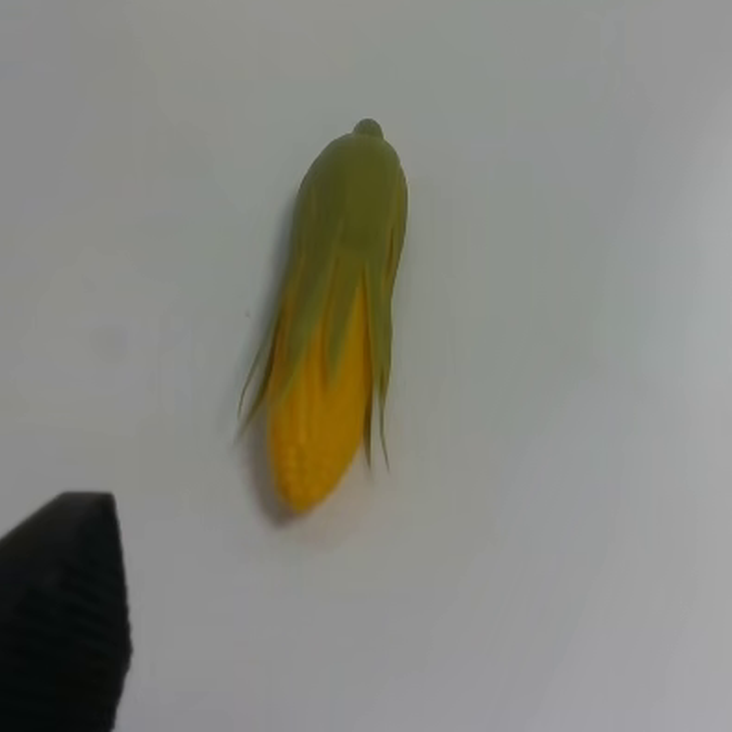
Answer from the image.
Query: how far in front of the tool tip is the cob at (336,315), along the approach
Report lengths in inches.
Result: 11.7 inches.
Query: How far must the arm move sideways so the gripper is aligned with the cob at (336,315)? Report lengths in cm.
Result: Left 5.4 centimetres.
